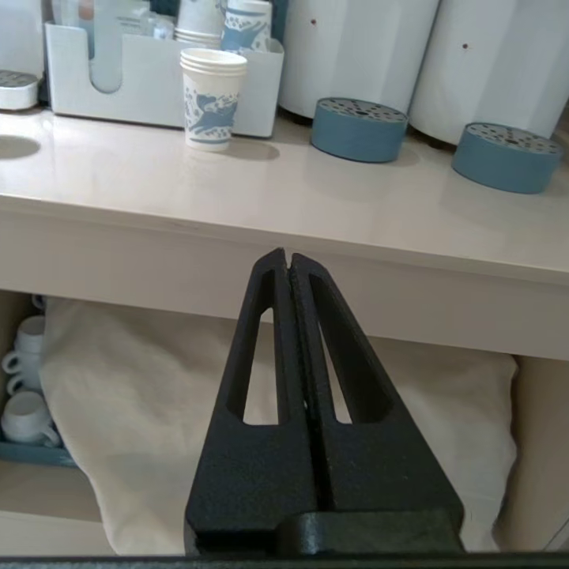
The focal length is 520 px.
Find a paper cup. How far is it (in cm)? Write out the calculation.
Location: (252, 26)
Endpoints: (224, 26), (270, 26)
Size in the image = 270 - 224 = 46 px
True size ~ 5.5 cm
Depth = focal length * true size / size in the image = 520 * 5.5 / 46 = 62.2 cm
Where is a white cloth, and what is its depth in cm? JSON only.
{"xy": [133, 358], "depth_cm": 75.4}
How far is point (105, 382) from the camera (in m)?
0.74
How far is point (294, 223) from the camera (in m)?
0.47
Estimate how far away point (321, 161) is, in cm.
63.2
